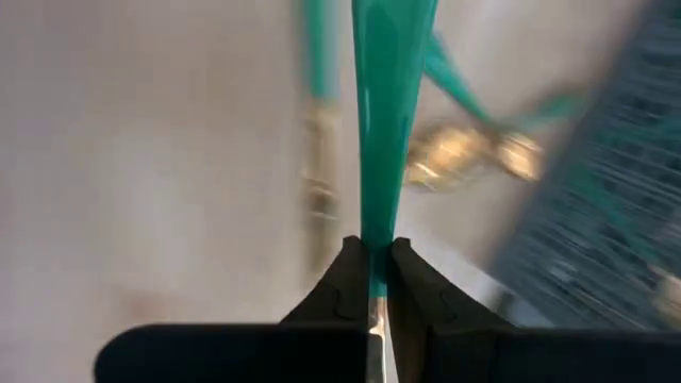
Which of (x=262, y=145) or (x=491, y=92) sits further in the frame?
(x=491, y=92)

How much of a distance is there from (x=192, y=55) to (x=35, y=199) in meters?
0.071

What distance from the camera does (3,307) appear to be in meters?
0.125

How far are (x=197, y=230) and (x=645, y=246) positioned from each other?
0.318 m

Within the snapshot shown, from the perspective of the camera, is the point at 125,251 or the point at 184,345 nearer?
the point at 184,345

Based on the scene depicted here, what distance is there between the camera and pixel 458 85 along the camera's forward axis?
0.689 ft

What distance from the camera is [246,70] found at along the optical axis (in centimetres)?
13.3

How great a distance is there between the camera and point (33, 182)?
111 millimetres

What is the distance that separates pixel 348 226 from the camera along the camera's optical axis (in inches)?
8.45

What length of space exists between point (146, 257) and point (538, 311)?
0.334 metres

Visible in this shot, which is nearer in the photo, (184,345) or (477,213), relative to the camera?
(184,345)

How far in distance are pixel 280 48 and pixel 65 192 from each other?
0.094 meters

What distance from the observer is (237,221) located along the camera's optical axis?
0.165 metres

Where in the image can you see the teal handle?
[375,230]

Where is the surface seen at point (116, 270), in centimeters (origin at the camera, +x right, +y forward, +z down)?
(-9.4, 14.2, 3.2)

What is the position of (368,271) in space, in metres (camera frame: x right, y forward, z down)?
(0.007, 0.082, 0.019)

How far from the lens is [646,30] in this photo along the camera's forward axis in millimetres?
268

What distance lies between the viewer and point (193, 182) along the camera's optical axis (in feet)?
0.469
